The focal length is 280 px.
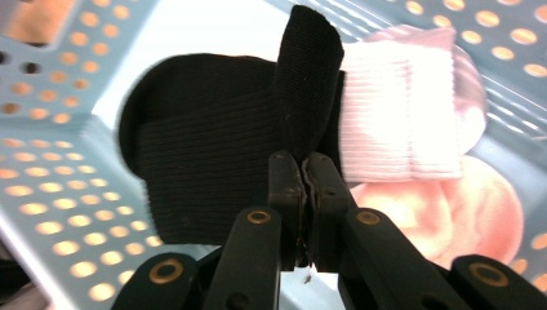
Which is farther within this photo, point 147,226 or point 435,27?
point 147,226

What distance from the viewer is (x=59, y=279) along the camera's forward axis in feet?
0.400

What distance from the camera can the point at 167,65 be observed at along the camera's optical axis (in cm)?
17.0

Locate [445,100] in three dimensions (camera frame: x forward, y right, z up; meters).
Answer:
(0.125, 0.077, 0.024)

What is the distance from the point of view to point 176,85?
0.550 ft

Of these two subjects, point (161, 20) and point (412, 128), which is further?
point (161, 20)

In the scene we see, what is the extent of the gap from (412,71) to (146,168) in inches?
6.04

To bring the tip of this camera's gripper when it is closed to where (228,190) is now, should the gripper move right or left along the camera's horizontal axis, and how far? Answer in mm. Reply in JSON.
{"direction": "left", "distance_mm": 31}

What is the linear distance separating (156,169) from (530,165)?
7.74 inches

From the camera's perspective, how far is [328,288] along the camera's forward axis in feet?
0.548

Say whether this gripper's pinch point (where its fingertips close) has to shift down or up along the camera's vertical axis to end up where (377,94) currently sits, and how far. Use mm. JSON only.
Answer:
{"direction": "up", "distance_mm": 36}

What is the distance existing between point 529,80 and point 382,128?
2.70 inches

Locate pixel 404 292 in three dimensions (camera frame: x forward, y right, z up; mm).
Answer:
(47, 22, -23)

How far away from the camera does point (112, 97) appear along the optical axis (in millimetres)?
216

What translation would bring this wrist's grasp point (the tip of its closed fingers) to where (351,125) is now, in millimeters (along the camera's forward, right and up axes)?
(29, 31, 21)

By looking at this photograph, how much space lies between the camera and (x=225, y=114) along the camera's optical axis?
0.148 m

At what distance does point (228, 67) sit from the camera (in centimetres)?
15.7

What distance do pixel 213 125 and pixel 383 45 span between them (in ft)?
0.315

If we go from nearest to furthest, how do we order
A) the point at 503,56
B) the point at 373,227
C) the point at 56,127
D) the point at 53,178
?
the point at 373,227
the point at 503,56
the point at 53,178
the point at 56,127

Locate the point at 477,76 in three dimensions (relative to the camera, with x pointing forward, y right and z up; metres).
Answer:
(0.137, 0.101, 0.038)

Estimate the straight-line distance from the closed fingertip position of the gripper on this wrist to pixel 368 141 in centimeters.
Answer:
4.8

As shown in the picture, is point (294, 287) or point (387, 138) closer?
point (387, 138)

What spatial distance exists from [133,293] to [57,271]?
10.7cm

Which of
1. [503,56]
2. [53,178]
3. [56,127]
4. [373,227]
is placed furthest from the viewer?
[56,127]

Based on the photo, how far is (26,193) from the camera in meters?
0.149

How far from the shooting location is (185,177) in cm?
15.5

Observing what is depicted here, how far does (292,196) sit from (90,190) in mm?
162
